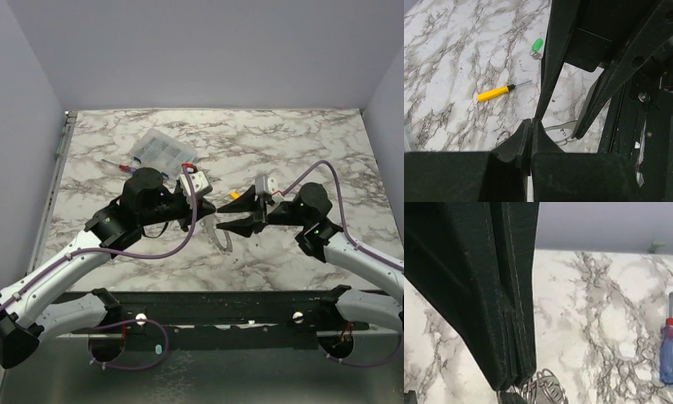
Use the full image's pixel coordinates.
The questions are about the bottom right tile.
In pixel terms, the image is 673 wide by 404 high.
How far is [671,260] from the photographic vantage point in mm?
763

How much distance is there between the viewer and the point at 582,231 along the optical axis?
2.570 feet

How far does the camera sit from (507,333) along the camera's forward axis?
14.0 cm

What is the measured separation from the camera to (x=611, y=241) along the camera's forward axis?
0.81m

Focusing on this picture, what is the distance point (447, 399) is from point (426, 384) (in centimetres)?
3.3

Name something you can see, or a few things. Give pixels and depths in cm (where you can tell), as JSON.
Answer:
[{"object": "keyring", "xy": [548, 390]}, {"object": "red-and-blue screwdriver", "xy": [668, 349], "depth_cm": 54.2}]

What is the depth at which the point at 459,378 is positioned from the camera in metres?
0.46

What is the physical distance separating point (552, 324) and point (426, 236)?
42.4 centimetres

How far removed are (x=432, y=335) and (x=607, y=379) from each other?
0.24 m

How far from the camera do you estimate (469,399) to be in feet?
1.43

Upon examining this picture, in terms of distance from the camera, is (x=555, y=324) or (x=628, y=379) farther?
(x=555, y=324)

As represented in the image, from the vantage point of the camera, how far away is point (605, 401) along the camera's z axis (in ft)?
1.54

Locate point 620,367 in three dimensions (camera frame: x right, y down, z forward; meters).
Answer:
(0.107, 0.086, 0.521)

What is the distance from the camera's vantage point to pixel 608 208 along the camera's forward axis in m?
0.76

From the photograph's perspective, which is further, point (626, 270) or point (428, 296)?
point (626, 270)

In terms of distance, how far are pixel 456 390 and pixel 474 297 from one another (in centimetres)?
33.1

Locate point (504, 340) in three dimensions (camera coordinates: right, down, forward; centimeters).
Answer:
(-1.2, 1.4, 14.0)

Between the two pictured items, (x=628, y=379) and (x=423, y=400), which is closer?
(x=423, y=400)
